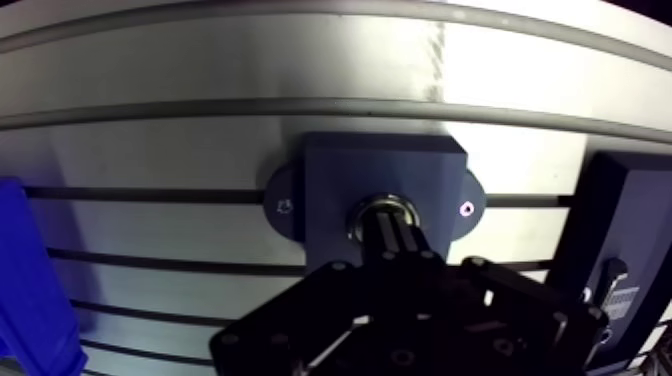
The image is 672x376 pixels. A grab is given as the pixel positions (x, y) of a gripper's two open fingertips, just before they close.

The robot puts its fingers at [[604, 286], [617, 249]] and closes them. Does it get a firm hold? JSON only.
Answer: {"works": false, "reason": "finger_hits_object"}

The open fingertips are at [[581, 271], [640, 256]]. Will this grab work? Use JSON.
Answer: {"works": true}

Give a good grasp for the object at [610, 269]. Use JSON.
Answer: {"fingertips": [[587, 273], [630, 268]]}

